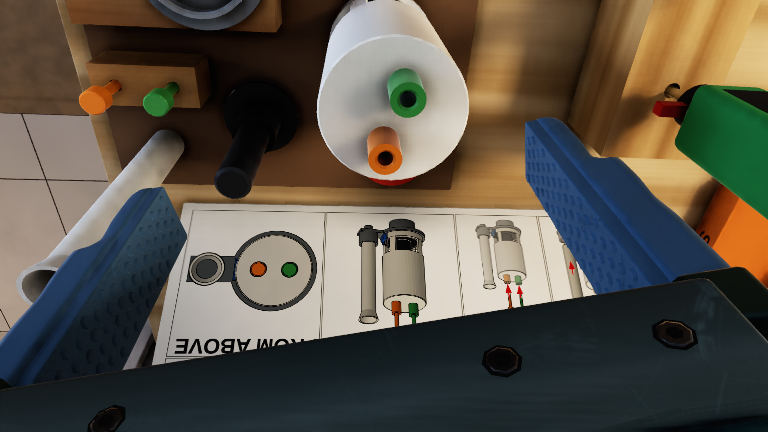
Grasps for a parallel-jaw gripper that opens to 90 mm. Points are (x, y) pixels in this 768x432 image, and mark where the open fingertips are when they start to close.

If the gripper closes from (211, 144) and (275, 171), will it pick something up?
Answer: Yes

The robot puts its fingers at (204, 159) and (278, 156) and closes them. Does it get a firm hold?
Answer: Yes

